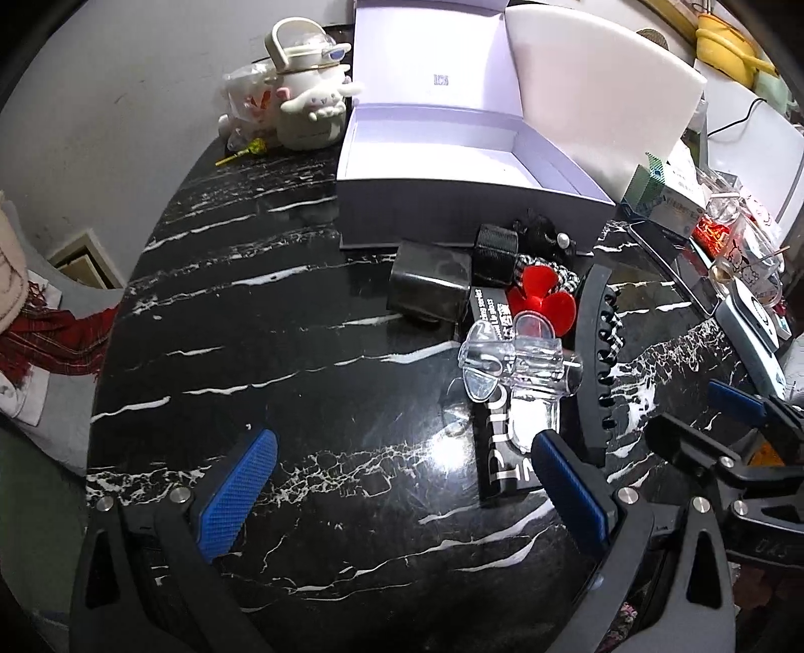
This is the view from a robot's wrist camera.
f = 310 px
Jaw opening for the dark square container? (in centimeters)
=> 4.3
Which has the larger depth value, the white plush-covered kettle or the black printed strip?
=> white plush-covered kettle
Which is closer to the camera if you compare the black marble table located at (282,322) and the dark square container?
=> dark square container
distance from the white plush-covered kettle located at (312,101) to the black printed strip located at (503,452)? (in centimeters)
=> 37.6
